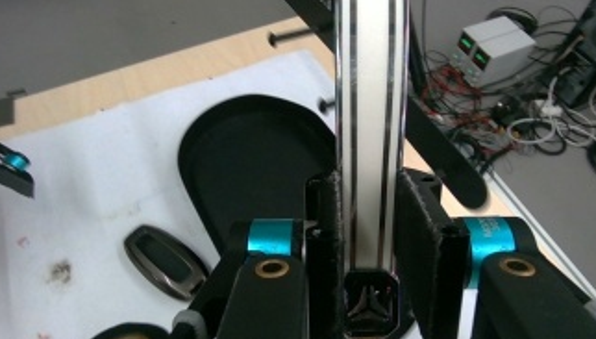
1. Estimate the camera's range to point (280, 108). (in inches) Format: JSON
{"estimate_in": 18.0}
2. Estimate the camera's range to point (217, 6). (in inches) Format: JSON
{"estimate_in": 65.8}
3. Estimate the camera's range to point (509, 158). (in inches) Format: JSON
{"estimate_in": 48.6}
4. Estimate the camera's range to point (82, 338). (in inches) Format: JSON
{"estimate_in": 13.1}
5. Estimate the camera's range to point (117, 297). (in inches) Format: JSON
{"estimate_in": 13.8}
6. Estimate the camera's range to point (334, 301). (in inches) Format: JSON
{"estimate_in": 3.2}
